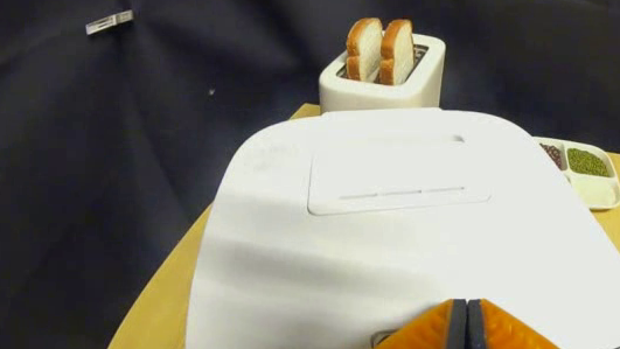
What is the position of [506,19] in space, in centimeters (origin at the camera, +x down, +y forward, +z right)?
(-27.3, 46.3, 28.0)

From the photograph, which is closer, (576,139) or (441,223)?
(441,223)

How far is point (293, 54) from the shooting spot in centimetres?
67.0

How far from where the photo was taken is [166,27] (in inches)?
26.77

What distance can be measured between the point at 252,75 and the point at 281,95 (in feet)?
0.25

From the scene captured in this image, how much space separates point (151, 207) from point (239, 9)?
1.769ft

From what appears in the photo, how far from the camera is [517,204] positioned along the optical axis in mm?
182

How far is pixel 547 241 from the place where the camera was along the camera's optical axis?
15.8 cm

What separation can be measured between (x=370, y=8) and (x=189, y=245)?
47.8 centimetres

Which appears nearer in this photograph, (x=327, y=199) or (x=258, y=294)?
(x=258, y=294)

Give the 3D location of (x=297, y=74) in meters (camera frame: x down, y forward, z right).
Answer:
(-0.212, 0.696, -0.033)

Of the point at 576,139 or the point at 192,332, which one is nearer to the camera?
the point at 192,332

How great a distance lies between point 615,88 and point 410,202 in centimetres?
52.2

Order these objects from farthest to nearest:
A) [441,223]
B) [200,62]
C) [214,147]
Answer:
[214,147] > [200,62] > [441,223]

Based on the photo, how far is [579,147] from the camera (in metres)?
0.47

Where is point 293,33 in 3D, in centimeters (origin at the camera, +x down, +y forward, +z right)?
(-28.0, 63.3, -4.6)

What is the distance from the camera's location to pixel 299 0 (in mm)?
582

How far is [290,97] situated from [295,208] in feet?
1.81

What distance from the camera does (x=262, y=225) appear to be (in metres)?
0.21

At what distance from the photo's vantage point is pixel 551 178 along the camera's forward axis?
194 mm

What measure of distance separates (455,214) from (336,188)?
72 millimetres

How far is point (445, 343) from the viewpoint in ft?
0.34

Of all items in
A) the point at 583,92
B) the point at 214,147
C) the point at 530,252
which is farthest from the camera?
the point at 214,147
